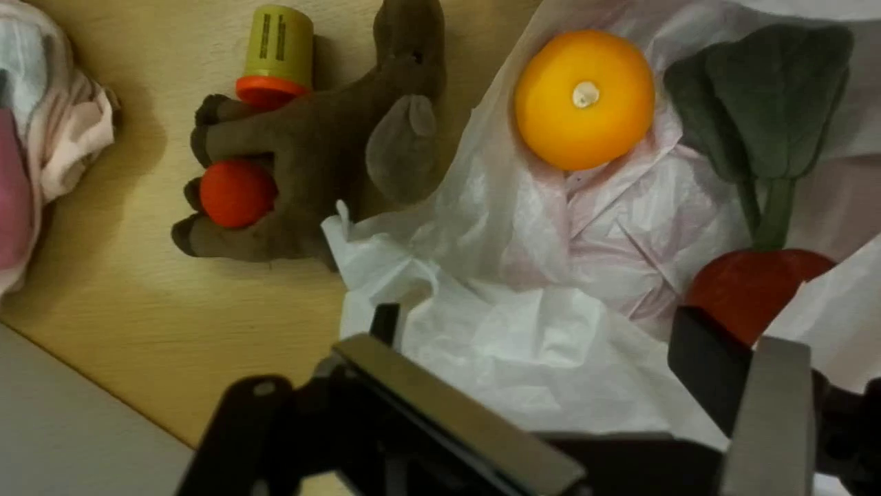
Input: How much is the width of the orange ball at (586, 85)?
[A] 2.9 inches
[B] 6.5 inches
[C] 4.3 inches
Output: [A] 2.9 inches
Input: Now find how far the brown plush toy at (313, 135) is from the orange ball at (586, 85).
[A] 10.8 inches
[B] 6.0 inches
Output: [B] 6.0 inches
Input: Say the depth of the brown plush toy.
[A] 11.5 inches
[B] 3.5 inches
[C] 6.3 inches
Output: [A] 11.5 inches
